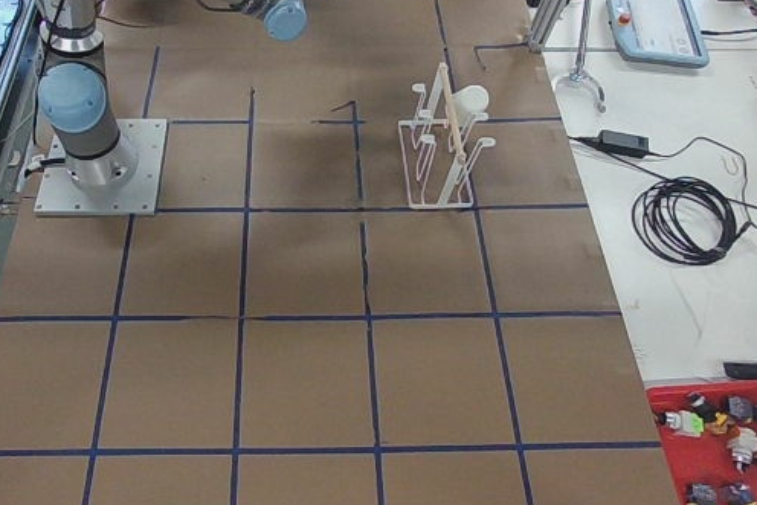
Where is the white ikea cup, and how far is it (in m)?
(470, 102), 1.126 m
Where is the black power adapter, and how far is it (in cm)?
(635, 145), 132.4 cm
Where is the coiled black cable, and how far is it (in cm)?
(689, 218), 124.4 cm
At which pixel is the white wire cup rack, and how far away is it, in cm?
(434, 180), 119.7 cm
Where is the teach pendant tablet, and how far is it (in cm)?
(658, 26), 152.1 cm
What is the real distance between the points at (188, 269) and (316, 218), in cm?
28.0
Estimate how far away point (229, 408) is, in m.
0.979
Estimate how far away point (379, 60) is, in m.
1.394
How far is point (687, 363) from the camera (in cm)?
108.5
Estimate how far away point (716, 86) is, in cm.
144.4
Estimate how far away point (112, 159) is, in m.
1.158
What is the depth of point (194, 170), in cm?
123.1
